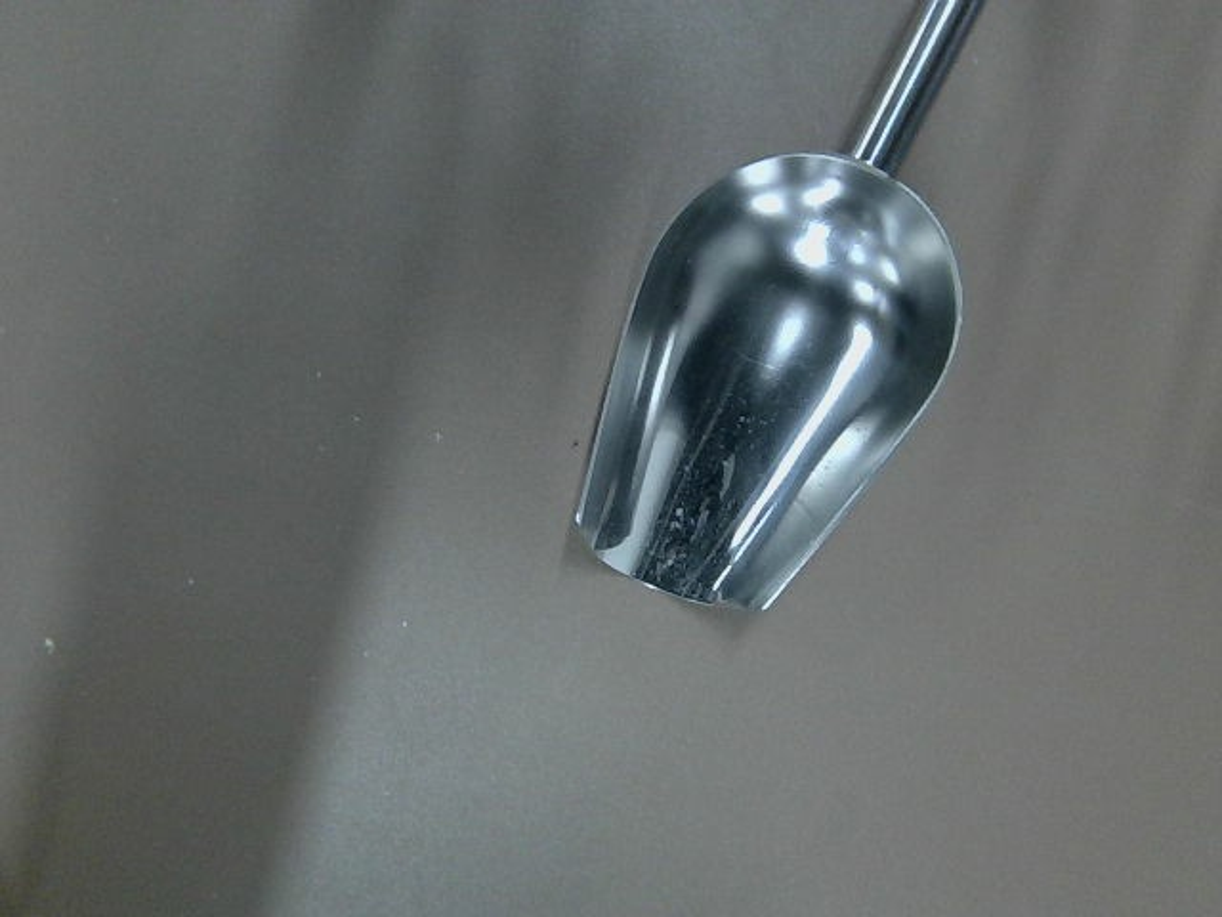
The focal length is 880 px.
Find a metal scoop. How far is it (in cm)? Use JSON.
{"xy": [787, 344], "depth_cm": 27.6}
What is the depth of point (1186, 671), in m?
0.328
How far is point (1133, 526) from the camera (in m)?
0.321
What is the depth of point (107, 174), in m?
0.278
